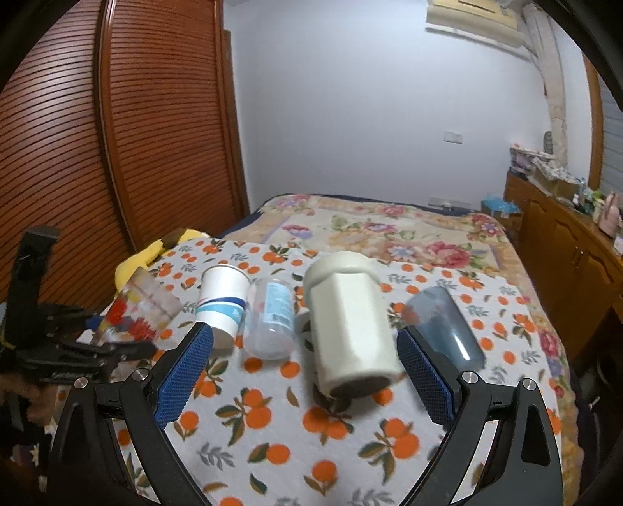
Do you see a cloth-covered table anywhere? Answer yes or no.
Yes.
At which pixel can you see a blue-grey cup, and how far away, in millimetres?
(448, 323), 194 mm
